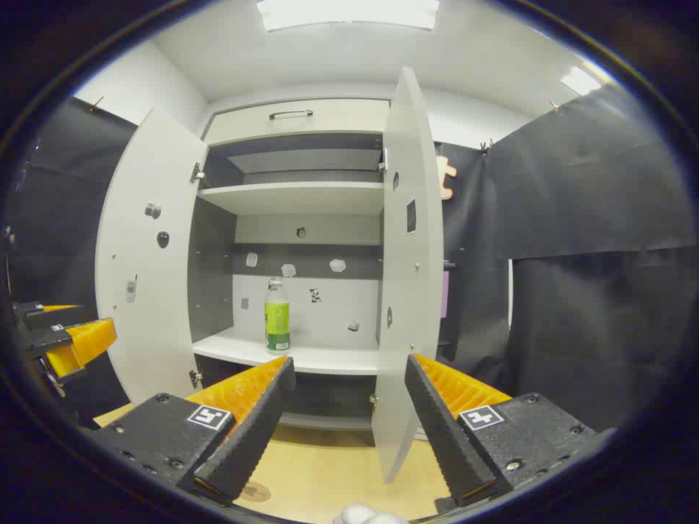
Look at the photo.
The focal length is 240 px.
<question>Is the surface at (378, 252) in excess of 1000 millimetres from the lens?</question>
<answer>no</answer>
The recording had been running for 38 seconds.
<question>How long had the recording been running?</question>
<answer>It had been running for 38 seconds.</answer>
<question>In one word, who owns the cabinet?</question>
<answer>Unknown</answer>
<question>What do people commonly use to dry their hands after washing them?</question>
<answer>A towel</answer>
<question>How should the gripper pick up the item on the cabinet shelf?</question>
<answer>Grip its sides gently and keep it upright.</answer>
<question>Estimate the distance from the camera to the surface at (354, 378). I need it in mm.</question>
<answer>about 755 millimetres</answer>
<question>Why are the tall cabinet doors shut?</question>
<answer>They aren't; they're open.</answer>
